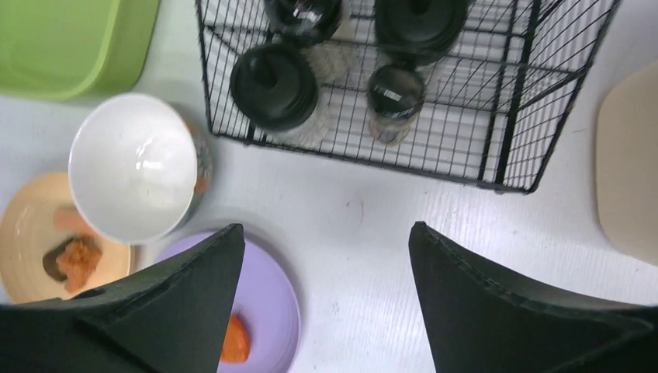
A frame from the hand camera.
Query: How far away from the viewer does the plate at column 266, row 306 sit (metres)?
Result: The camera is 0.391 metres from the plate at column 266, row 306.
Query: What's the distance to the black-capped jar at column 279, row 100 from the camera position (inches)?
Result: It's roughly 9.1 inches from the lens.
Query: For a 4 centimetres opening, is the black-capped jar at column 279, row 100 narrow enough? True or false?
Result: false
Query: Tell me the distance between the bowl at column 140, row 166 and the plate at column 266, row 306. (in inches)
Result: Looks like 9.0 inches.
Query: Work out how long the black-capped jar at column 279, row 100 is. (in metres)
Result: Best guess, 0.083 metres.
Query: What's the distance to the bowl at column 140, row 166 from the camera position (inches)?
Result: Maybe 16.1 inches.
